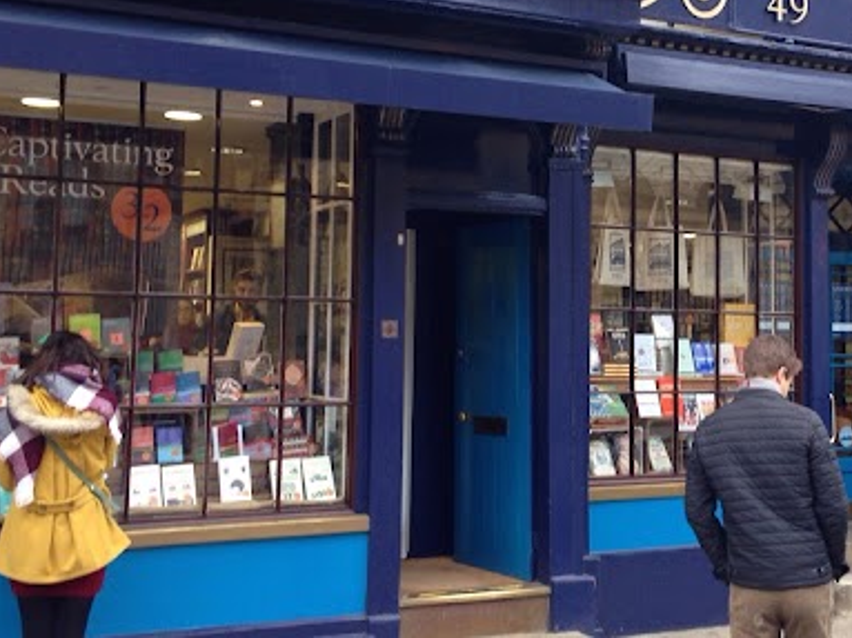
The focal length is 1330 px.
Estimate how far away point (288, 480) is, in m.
7.20
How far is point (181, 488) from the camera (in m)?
6.91
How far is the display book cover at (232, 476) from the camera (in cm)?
708.8
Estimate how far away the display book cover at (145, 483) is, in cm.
681.6
